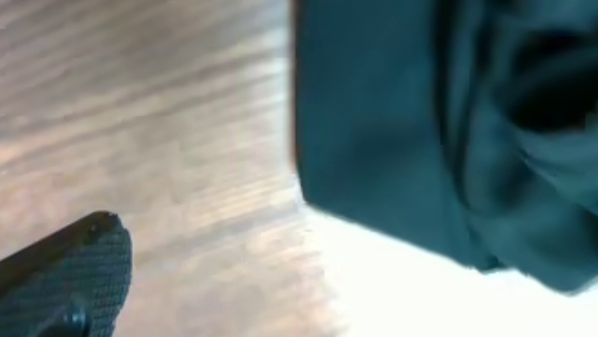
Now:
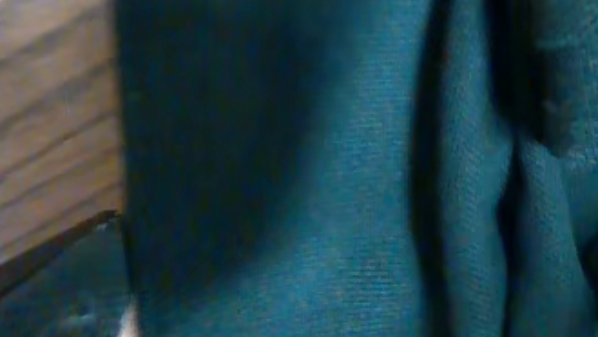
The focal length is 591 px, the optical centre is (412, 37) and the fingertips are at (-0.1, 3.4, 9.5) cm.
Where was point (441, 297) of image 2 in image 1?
[443, 70]
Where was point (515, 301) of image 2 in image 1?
[472, 78]
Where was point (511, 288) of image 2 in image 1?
[472, 72]
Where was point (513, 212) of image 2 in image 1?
[486, 38]
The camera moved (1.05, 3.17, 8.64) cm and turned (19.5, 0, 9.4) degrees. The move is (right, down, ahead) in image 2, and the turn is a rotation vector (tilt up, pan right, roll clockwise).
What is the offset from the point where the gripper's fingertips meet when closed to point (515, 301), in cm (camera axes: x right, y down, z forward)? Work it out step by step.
Match in image 1: (472, 78)
Lens distortion: small, but the shift is too small to rely on once the turn is undone
Depth ≈ 9.4 cm
Right of the camera = (x - centre x) × depth / focal length = (515 - 412) × 9.4 / 591 = 1.6 cm
Down from the camera = (y - centre y) × depth / focal length = (301 - 37) × 9.4 / 591 = 4.2 cm
Offset = (right, down, depth) - fingertips = (1.6, 4.2, 9.4) - (-0.1, 3.4, 9.5) = (1.7, 0.8, -0.1) cm
Is that point where the fingertips would close? yes
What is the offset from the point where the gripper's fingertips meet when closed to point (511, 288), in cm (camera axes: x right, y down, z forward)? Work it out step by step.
Match in image 1: (472, 72)
Lens distortion: small, but the shift is too small to rely on once the turn is undone
Depth ≈ 9.5 cm
Right of the camera = (x - centre x) × depth / focal length = (511 - 412) × 9.5 / 591 = 1.6 cm
Down from the camera = (y - centre y) × depth / focal length = (288 - 37) × 9.5 / 591 = 4.0 cm
Offset = (right, down, depth) - fingertips = (1.6, 4.0, 9.5) - (-0.1, 3.4, 9.5) = (1.7, 0.6, 0.0) cm
Is that point where the fingertips would close? yes
